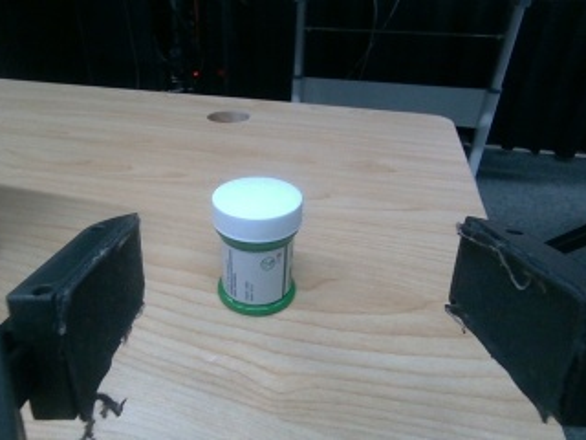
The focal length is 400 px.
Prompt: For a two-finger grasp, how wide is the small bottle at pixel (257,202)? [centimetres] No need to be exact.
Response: 3 centimetres

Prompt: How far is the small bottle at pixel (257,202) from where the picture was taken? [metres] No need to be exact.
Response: 0.17 metres

